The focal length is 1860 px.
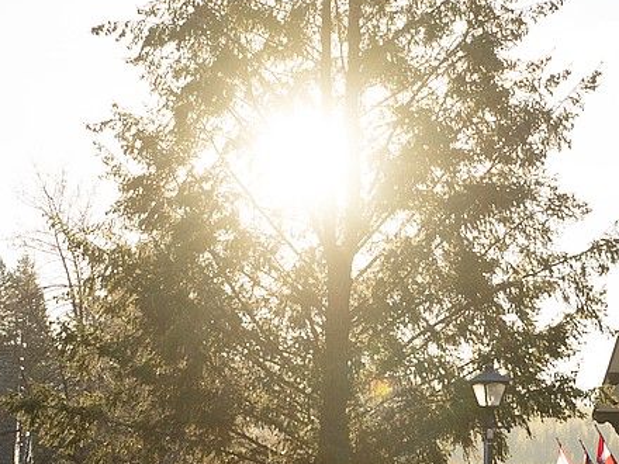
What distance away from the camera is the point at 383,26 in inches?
1235

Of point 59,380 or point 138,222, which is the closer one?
point 138,222

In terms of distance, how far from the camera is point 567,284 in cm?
3053

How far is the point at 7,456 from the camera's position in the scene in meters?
63.5

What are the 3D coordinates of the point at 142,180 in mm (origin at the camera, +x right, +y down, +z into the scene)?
(-2738, -843, 30733)

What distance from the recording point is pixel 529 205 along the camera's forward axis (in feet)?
101

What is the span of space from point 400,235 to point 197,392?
428cm

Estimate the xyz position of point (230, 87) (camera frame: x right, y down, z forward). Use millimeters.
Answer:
(-1303, -2366, 30706)

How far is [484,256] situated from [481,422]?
13.7 feet

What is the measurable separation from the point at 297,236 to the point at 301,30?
3446mm

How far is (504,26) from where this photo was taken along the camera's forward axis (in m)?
31.2

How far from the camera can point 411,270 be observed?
1199 inches

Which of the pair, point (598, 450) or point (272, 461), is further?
point (598, 450)

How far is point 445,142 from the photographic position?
99.4 feet

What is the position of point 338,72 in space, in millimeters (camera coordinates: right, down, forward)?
(487, -2685, 31426)

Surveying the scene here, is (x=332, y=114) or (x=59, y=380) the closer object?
(x=332, y=114)

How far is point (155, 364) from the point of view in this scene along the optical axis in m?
30.2

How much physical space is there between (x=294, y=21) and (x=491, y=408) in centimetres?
802

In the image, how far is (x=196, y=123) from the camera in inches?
1208

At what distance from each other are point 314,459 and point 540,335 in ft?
13.9

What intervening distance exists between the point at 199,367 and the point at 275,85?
16.1ft
